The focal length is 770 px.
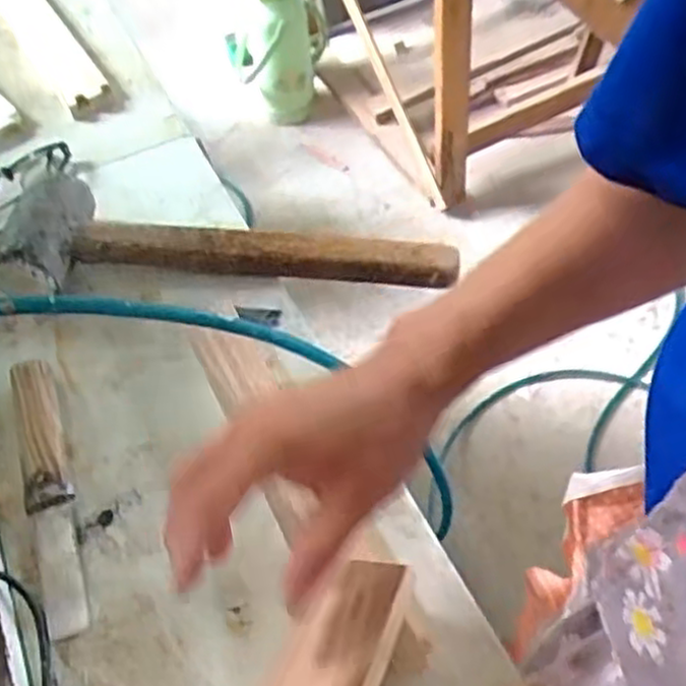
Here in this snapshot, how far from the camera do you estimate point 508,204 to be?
1657mm

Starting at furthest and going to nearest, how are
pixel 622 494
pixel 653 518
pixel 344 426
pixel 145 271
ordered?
pixel 145 271
pixel 622 494
pixel 344 426
pixel 653 518

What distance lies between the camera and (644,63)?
0.30 metres

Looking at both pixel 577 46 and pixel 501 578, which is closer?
pixel 501 578

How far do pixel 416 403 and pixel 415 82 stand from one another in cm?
148.8

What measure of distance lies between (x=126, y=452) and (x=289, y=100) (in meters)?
1.43

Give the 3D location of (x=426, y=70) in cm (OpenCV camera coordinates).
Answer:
(18.6, -60.8, 171.8)

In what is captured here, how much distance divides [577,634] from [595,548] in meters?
0.05

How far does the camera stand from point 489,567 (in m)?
1.20

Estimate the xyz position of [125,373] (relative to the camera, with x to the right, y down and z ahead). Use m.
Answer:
(-0.159, 0.022, 0.560)

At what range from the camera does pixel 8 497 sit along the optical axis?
49.6 centimetres

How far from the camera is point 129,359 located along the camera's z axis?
0.57 m

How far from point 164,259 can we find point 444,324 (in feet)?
0.99

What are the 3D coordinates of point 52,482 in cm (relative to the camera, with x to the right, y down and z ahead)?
(-18.6, 8.9, 49.1)

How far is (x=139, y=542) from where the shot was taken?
1.558ft

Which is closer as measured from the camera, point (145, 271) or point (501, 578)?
point (145, 271)

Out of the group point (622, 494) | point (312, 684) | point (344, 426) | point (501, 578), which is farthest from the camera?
point (501, 578)

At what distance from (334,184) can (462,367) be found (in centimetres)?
133.1

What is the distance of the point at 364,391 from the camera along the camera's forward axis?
0.34 m

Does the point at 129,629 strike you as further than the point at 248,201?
No

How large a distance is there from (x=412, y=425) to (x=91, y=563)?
243mm

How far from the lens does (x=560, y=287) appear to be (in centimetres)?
35.4

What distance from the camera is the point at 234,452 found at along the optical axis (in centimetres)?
33.0
